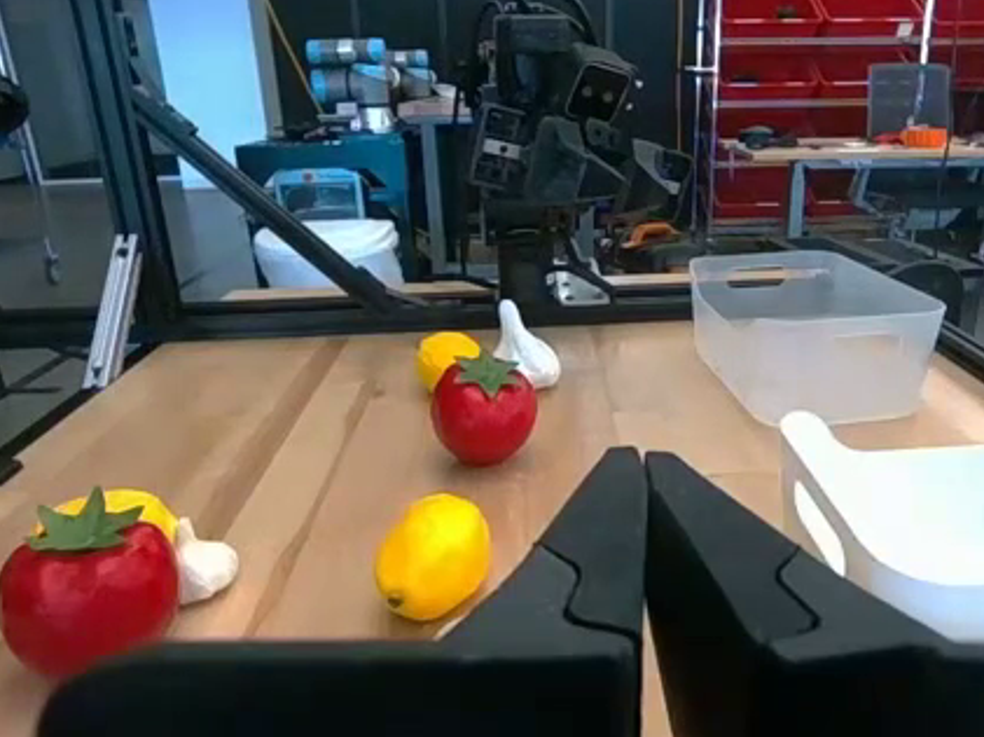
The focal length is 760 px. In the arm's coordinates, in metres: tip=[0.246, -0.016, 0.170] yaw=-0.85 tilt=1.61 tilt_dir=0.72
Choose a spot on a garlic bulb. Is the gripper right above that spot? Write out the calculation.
Garlic bulb: pixel (206, 558)
Where the gripper would land: below the picture
Gap right in the picture ≈ -0.199 m
Gap up in the picture ≈ 0.220 m
Picture right, in the arm's axes = (cos(yaw), sin(yaw)) = (cos(-0.85), sin(-0.85)) = (0.660, -0.751)
Picture up, in the arm's axes = (-sin(yaw), cos(yaw)) = (0.751, 0.660)
Move = gap right * picture right + gap up * picture up = -0.199 * (0.660, -0.751) + 0.220 * (0.751, 0.660) = (0.034, 0.295) m
New position = tip + move = (0.246, -0.016) + (0.034, 0.295) = (0.280, 0.279) m
Distance to move = sqrt(0.034^2 + 0.295^2) = 0.297 m
Lined up (within 0.02 m)? 0.297 >= 0.02, so no
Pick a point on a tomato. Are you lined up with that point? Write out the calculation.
Tomato: pixel (482, 394)
Where the gripper would land: below the picture
Gap right in the picture ≈ -0.075 m
Gap up in the picture ≈ 0.337 m
Picture right, in the arm's axes = (cos(yaw), sin(yaw)) = (cos(-0.85), sin(-0.85)) = (0.660, -0.751)
Picture up, in the arm's axes = (-sin(yaw), cos(yaw)) = (0.751, 0.660)
Move = gap right * picture right + gap up * picture up = -0.075 * (0.660, -0.751) + 0.337 * (0.751, 0.660) = (0.204, 0.279) m
New position = tip + move = (0.246, -0.016) + (0.204, 0.279) = (0.450, 0.263) m
Distance to move = sqrt(0.204^2 + 0.279^2) = 0.346 m
Lined up (within 0.02 m)? 0.346 >= 0.02, so no
